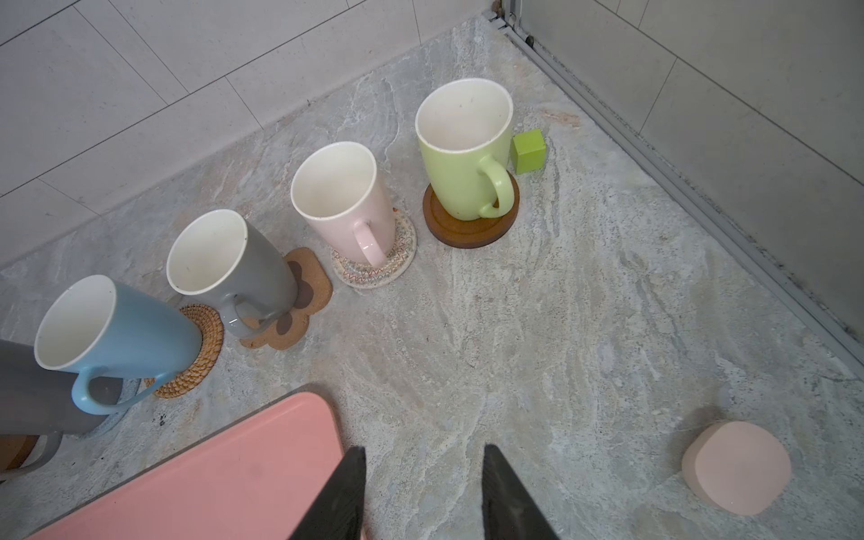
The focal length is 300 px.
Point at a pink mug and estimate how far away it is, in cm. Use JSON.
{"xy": [340, 199], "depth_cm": 31.5}
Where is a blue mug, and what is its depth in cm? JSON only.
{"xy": [109, 332], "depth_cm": 26.2}
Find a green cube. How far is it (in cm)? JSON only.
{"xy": [529, 145], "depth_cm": 33.2}
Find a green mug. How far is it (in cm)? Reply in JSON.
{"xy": [463, 122], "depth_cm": 29.7}
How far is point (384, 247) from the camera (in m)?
0.313
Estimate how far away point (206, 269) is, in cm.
30.1
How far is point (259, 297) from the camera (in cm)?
28.9
